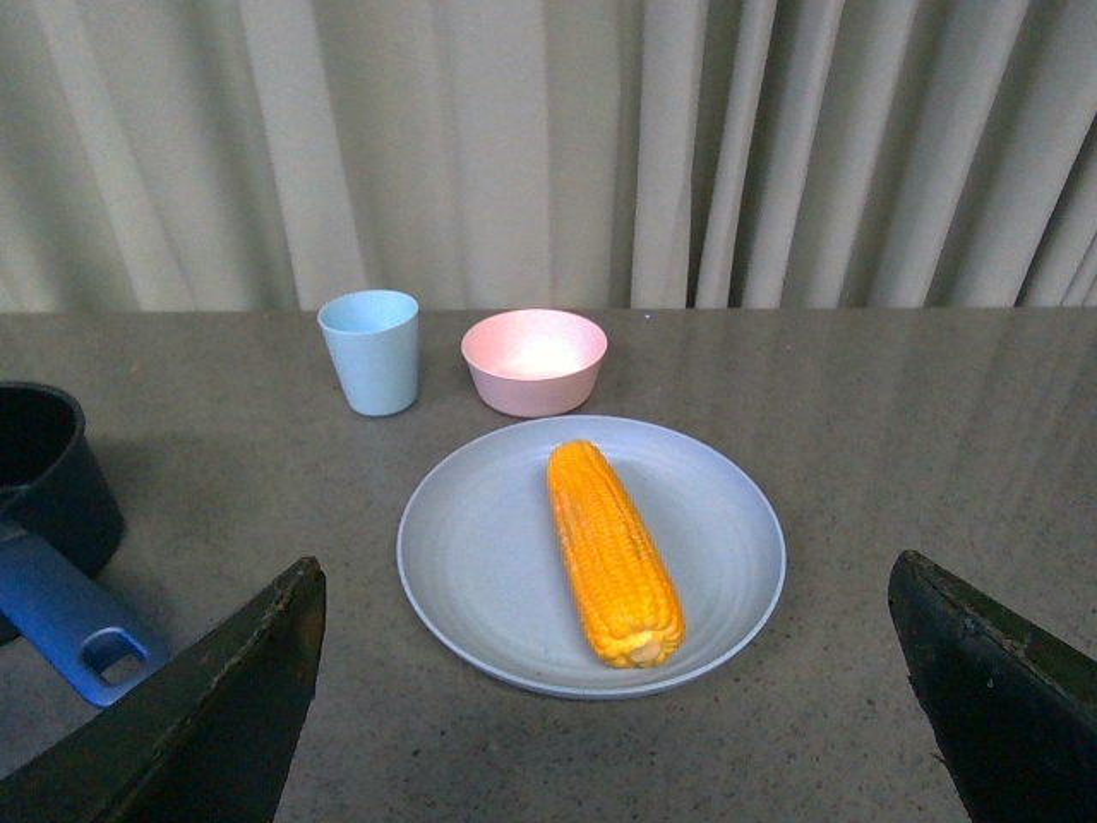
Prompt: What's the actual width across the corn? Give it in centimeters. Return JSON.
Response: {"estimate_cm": 4.6}

